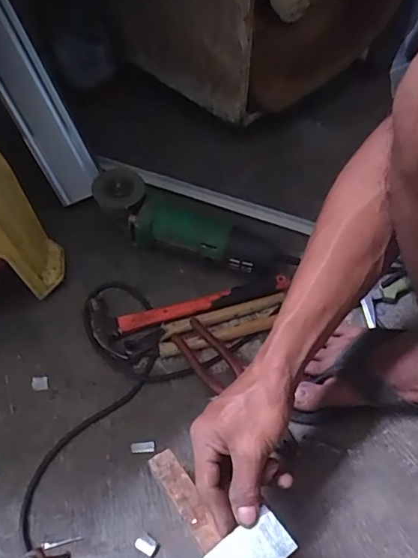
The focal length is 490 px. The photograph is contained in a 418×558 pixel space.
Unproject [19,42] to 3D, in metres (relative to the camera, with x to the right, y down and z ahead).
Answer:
(-0.213, -0.264, 0.560)

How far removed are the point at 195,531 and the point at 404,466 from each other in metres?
0.26

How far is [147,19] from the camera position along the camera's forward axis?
1.00m

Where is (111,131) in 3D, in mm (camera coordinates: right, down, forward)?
(-157, -235, 794)

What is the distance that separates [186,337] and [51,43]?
0.54 metres

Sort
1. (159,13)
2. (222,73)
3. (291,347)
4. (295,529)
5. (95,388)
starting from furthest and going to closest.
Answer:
(159,13)
(222,73)
(95,388)
(295,529)
(291,347)

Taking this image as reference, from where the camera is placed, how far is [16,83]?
1.955 feet

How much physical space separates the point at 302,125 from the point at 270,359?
575mm

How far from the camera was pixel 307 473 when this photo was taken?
0.53 meters

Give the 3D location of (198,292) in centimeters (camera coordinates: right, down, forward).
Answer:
(-1.5, 1.9, 66.9)

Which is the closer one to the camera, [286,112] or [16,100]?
[16,100]

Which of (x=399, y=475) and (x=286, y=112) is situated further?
(x=286, y=112)

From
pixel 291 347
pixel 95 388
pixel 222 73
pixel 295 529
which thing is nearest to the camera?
pixel 291 347

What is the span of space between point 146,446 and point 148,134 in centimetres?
50.5

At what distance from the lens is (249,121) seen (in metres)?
0.81

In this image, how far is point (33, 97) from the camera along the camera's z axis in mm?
625

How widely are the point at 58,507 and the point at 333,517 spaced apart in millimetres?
292

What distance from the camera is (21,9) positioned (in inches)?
28.47

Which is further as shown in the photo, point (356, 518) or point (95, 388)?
point (95, 388)

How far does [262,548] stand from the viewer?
0.39 metres

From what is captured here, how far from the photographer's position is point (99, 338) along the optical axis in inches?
23.83

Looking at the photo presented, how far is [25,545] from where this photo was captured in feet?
1.58

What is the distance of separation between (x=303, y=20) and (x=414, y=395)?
0.66m
